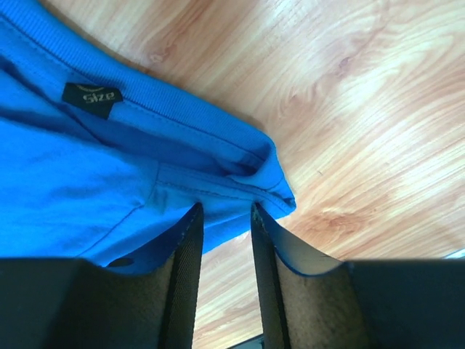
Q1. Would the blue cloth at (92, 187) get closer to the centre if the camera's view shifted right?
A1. no

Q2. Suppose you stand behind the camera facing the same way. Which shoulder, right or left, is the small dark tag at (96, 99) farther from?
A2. right

